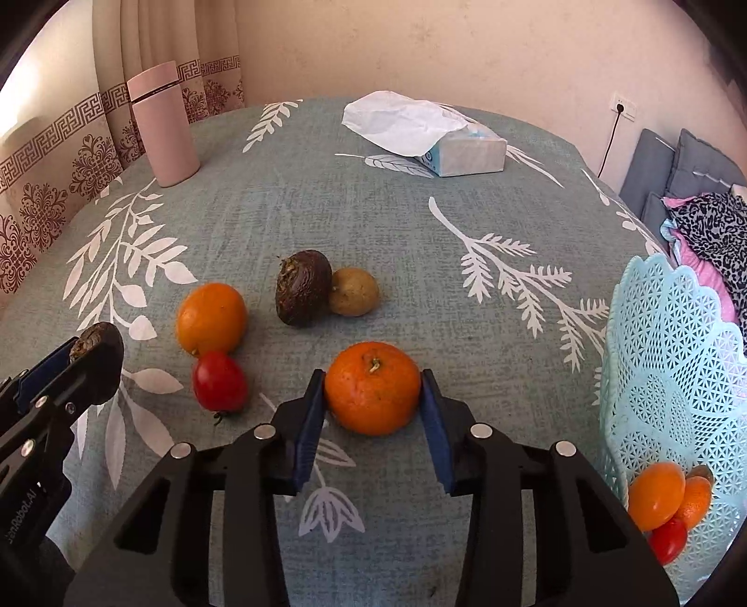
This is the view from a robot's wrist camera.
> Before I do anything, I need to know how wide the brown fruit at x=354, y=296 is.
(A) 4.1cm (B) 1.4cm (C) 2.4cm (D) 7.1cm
C
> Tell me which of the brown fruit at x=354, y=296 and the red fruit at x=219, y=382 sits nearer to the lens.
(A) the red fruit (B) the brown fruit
A
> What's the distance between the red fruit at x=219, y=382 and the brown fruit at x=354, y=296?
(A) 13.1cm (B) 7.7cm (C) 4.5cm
B
